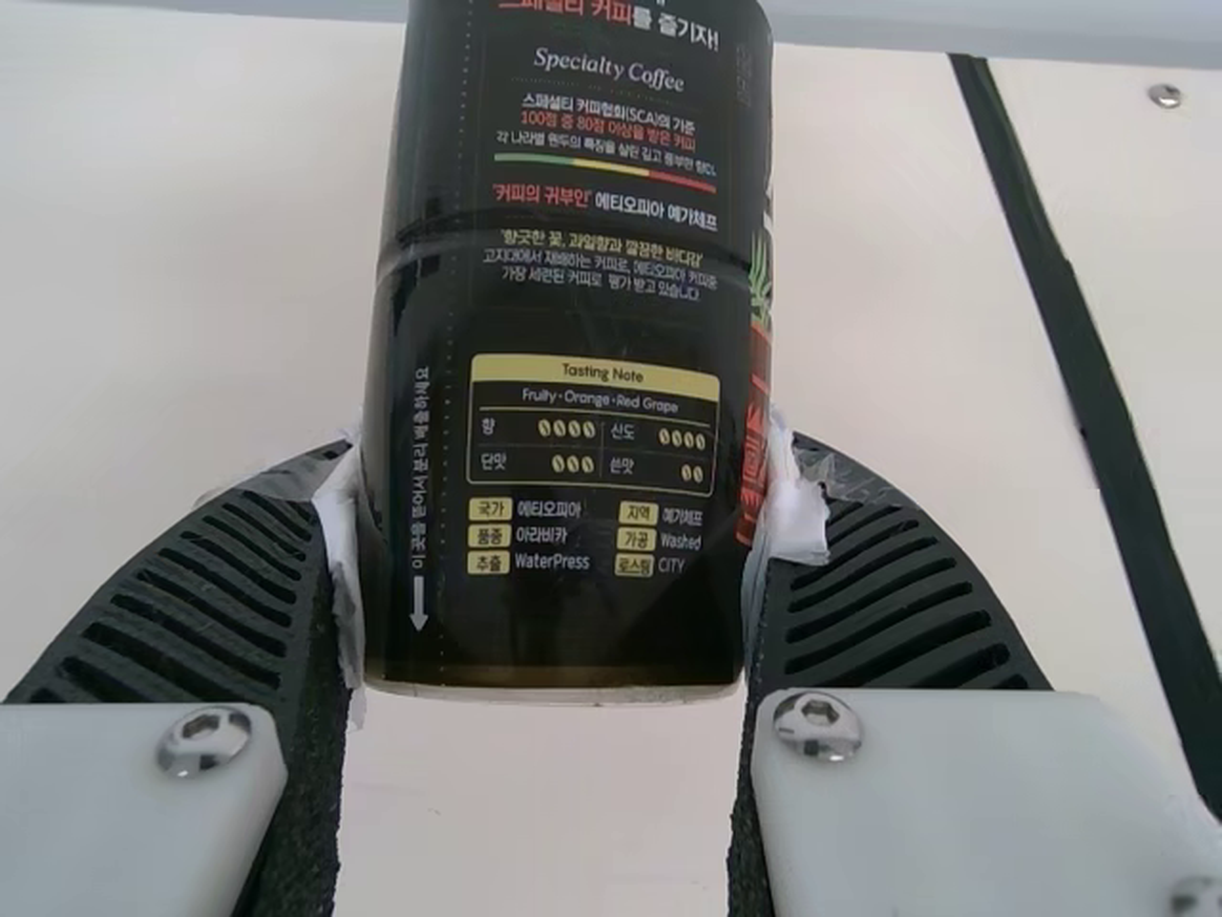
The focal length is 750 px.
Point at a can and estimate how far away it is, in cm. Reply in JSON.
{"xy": [569, 352], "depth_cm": 9.2}
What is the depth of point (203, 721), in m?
0.065
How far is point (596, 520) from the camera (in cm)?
9.0
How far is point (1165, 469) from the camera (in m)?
0.248
